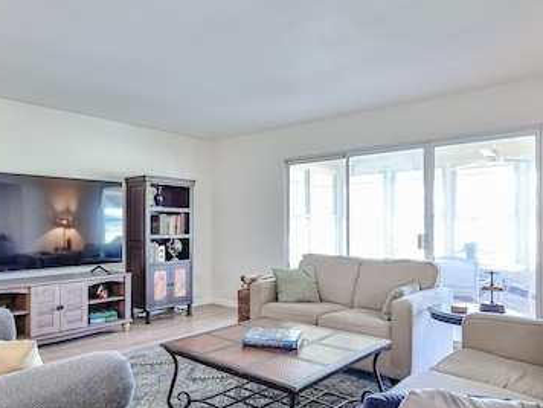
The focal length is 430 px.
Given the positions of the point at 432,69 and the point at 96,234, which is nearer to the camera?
the point at 432,69

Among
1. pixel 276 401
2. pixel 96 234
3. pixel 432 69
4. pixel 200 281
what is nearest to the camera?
pixel 276 401

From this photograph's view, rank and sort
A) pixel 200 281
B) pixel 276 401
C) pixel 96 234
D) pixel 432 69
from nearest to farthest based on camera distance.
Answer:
1. pixel 276 401
2. pixel 432 69
3. pixel 96 234
4. pixel 200 281

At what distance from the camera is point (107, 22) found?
2603 millimetres

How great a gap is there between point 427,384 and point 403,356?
1.20m

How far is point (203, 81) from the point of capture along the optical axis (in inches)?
147

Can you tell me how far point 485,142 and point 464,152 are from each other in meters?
0.19

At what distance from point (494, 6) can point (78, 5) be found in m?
2.38

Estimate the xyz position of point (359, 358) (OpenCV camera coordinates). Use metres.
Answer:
(0.47, 0.85, 2.37)

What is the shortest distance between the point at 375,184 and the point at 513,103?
1.44 m

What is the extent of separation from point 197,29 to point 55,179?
2463 mm

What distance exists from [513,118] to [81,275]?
14.5 feet

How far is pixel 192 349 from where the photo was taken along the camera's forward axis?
7.90ft

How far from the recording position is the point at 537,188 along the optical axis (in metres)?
3.99

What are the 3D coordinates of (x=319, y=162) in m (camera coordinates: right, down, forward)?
(0.56, -0.50, 5.41)

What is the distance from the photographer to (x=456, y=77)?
12.8 feet

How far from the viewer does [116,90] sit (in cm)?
391

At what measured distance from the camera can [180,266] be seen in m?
5.21

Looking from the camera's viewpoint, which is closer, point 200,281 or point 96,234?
point 96,234

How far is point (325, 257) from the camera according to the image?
439 cm

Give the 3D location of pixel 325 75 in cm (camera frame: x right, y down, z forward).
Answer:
(43, -106, 371)

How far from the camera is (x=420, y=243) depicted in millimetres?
4556

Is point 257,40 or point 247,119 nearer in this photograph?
point 257,40
